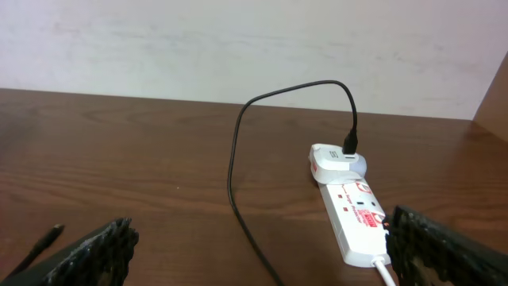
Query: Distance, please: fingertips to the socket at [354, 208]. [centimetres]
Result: approx. 24.5 centimetres
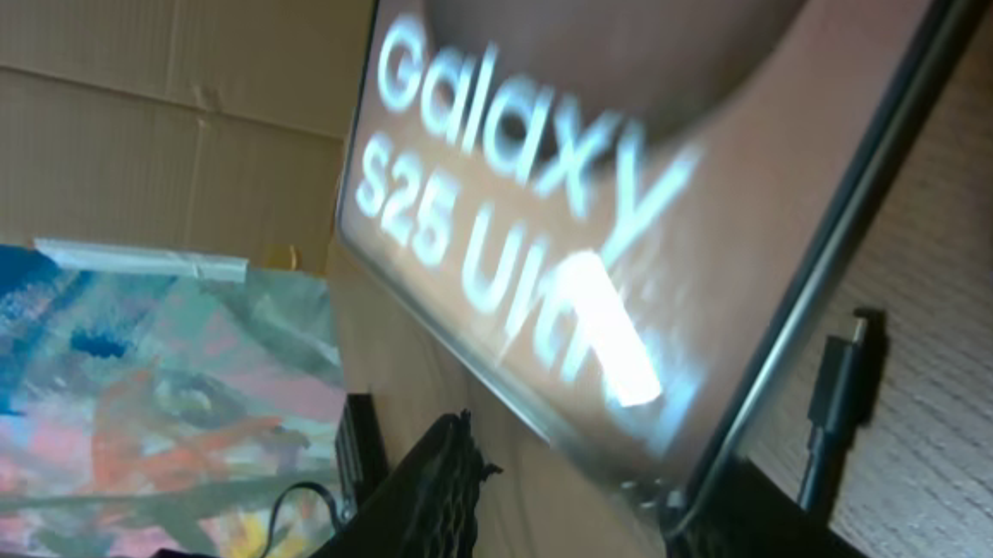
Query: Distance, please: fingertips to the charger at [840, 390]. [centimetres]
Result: approx. 8.6 centimetres
